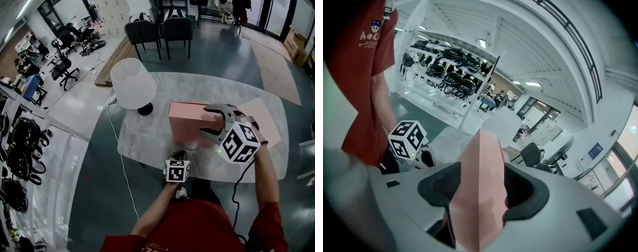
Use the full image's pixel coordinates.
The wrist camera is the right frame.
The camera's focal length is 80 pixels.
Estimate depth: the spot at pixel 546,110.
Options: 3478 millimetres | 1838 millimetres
3478 millimetres
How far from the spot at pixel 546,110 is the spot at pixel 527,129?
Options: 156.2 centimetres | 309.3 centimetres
156.2 centimetres
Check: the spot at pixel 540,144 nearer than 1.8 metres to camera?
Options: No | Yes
No
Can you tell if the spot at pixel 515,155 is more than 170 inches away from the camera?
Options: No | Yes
No
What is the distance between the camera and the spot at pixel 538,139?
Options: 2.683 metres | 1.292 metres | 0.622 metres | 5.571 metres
2.683 metres
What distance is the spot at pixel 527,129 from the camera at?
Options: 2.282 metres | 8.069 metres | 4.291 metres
4.291 metres
